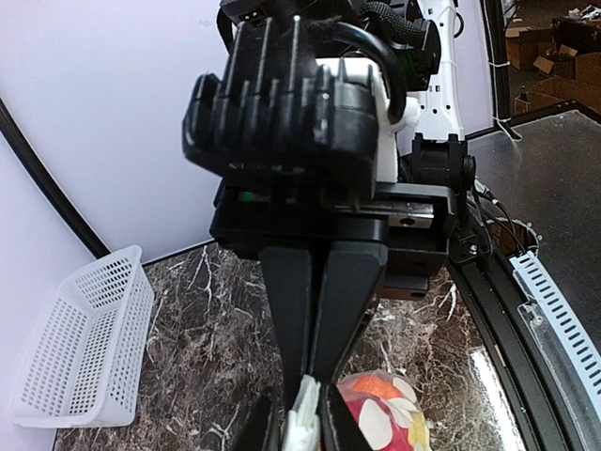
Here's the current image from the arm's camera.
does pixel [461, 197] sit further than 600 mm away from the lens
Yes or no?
No

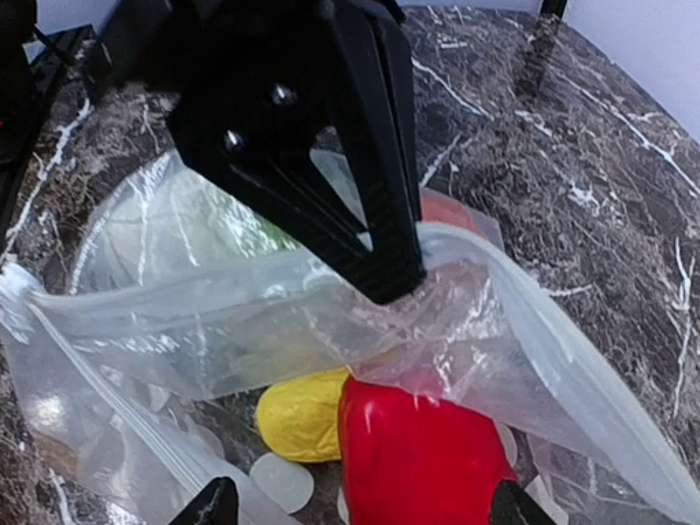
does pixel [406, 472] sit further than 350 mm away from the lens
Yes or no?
No

